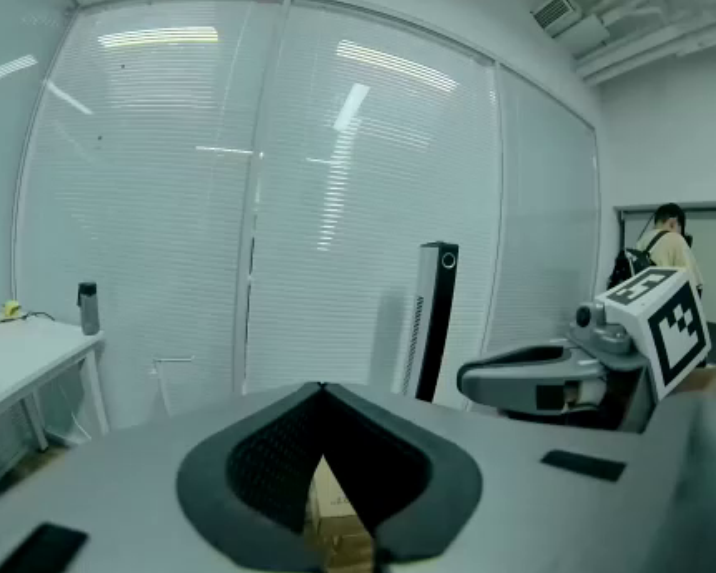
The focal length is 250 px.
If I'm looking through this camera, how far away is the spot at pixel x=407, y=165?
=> 995mm
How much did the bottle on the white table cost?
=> The photo can't show what the bottle cost.
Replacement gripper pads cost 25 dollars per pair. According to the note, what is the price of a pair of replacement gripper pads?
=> A pair of replacement gripper pads costs 25 dollars.
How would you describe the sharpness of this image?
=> Slightly soft and blurry
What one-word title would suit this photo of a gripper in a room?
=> Robotics
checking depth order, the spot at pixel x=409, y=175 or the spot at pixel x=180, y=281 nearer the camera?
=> the spot at pixel x=180, y=281
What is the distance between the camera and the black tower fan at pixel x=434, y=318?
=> 776mm
